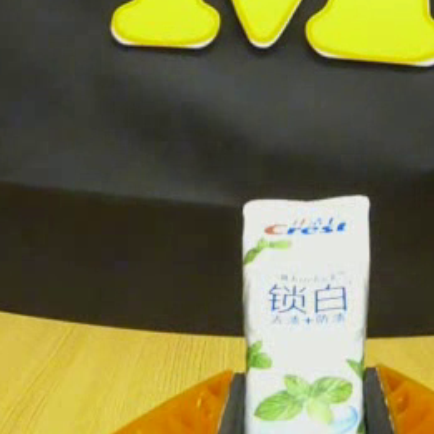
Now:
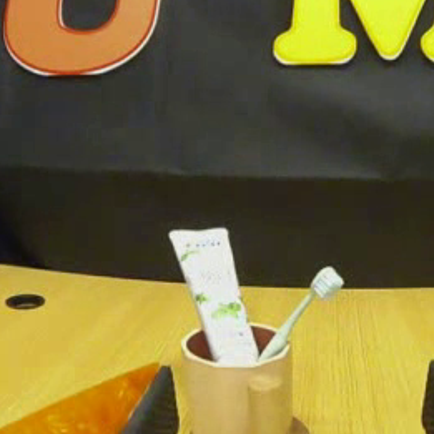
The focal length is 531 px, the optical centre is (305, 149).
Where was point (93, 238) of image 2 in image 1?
out of view
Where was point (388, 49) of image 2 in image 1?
[261, 33]
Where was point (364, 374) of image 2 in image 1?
out of view
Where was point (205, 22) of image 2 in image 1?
out of view
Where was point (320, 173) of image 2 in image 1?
[153, 192]
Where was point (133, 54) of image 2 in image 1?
out of view
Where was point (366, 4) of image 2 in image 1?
out of view
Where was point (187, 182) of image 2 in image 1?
out of view
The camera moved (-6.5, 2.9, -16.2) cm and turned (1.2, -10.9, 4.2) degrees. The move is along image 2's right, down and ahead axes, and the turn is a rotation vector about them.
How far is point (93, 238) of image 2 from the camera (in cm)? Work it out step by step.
Same point in image 1: out of view, so can't triangulate
Depth ≈ 69.5 cm
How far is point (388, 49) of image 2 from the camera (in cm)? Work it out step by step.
Same point in image 1: (261, 33)
Lens distortion: too large to triangulate
Depth ≈ 67.1 cm
